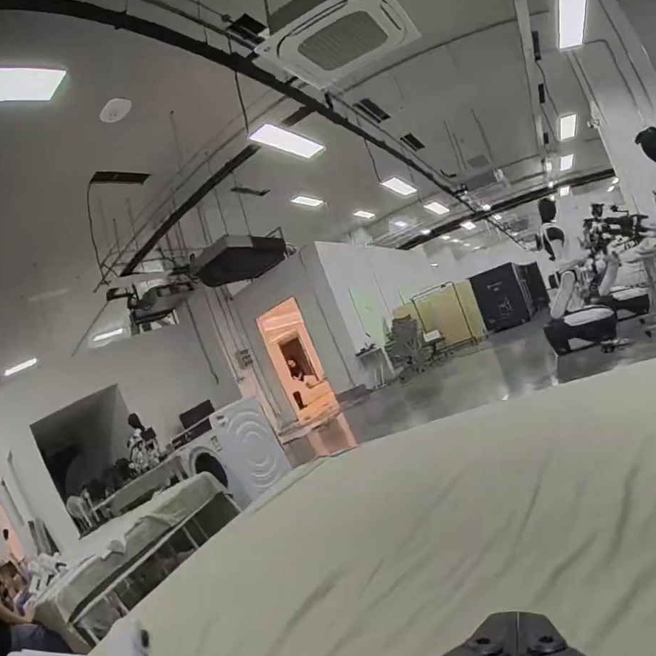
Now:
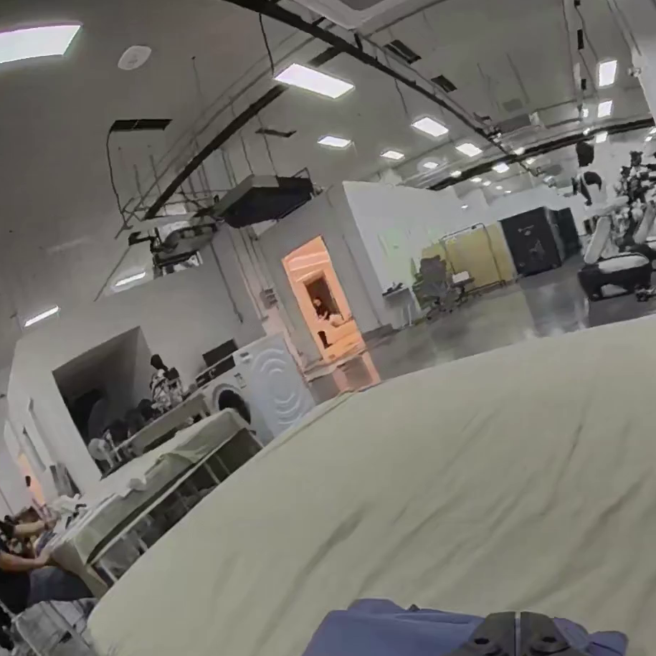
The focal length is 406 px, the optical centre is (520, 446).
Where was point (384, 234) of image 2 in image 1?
[356, 294]
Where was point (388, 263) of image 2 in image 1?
[360, 323]
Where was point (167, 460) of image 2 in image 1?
[146, 522]
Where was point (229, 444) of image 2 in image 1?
[207, 508]
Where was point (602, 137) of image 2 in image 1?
[565, 190]
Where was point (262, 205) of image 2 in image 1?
[237, 264]
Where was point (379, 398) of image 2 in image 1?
[354, 461]
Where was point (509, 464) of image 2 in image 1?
[472, 526]
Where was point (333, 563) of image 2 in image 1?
[309, 625]
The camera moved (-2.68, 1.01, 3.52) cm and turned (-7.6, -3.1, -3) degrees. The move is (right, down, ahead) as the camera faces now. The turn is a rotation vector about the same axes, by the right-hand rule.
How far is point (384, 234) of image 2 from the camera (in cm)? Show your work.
In image 1: (356, 294)
Lens distortion: too large to triangulate
Depth by eye ≈ 671.7 cm
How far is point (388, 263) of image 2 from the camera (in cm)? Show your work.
In image 1: (360, 323)
Lens distortion: too large to triangulate
Depth by eye ≈ 678.3 cm
